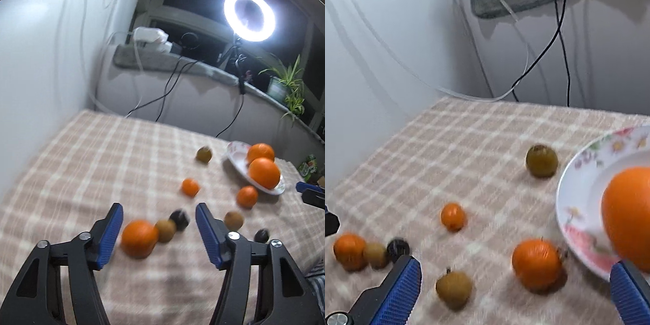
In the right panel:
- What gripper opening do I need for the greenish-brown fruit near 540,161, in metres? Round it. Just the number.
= 0.03
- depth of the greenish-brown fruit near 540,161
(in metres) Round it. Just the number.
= 0.29
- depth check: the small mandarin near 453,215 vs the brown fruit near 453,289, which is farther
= small mandarin
